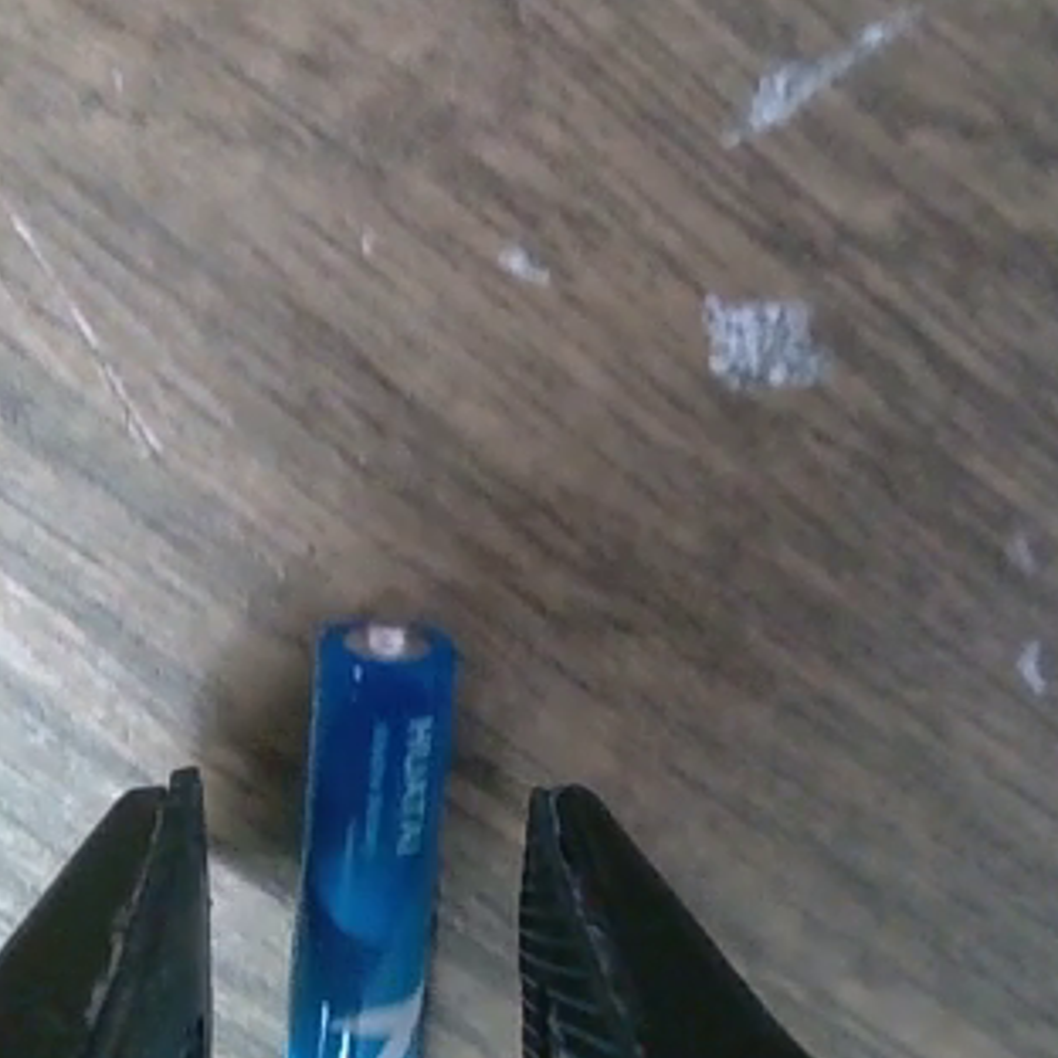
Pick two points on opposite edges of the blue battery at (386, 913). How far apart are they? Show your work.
Real size ~ 1.0 cm
Endpoints: (300, 906), (436, 917)
Size in the image = sqrt((436 - 300)**2 + (917 - 906)**2) = 136 px
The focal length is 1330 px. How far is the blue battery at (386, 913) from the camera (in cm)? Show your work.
Depth = focal length * real size / size in the image = 1330 * 1.0 / 136 = 9.8 cm
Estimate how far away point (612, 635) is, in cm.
10.0
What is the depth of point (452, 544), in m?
0.100
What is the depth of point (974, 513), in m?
0.097
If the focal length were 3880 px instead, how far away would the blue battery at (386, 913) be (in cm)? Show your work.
Depth = focal length * real size / size in the image = 3880 * 1.0 / 136 = 28.5 cm
